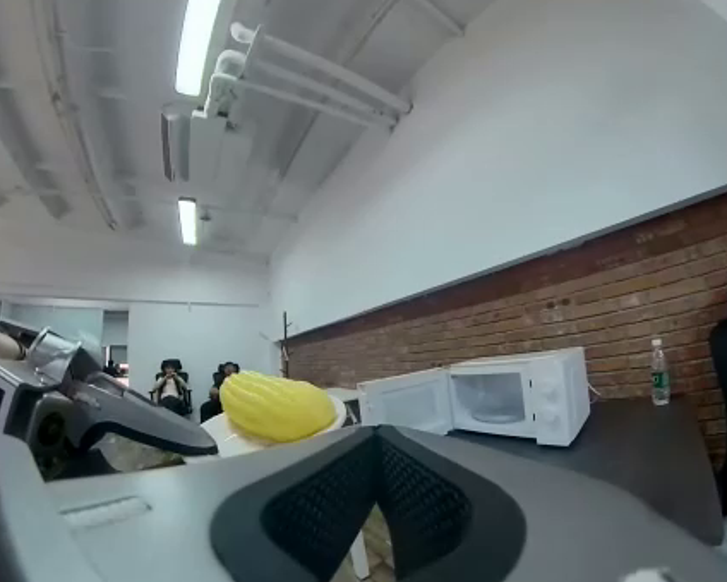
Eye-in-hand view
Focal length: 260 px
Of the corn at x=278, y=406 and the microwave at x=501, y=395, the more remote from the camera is the microwave.
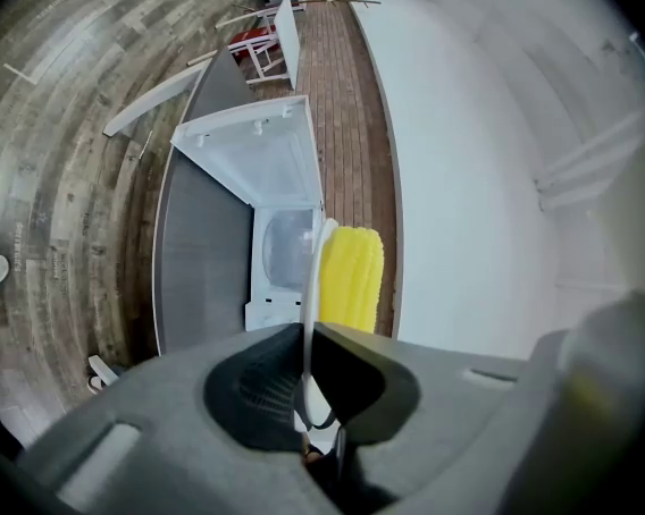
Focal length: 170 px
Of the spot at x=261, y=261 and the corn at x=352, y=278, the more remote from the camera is the spot at x=261, y=261.
